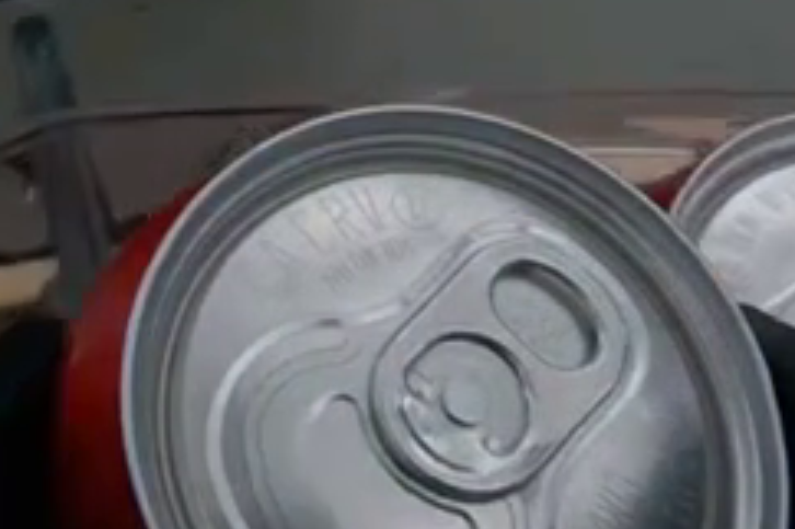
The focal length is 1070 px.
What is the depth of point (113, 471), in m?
0.08
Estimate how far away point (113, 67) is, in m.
1.42
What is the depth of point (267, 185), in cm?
9.0
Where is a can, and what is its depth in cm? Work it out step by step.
Location: (454, 441)
Endpoints: (123, 435), (780, 435)
Size in the image = 780 - 123 = 657 px
Physical size ≈ 5.2 cm
Depth = focal length × physical size / size in the image = 1070 × 5.2 / 657 = 8.5 cm
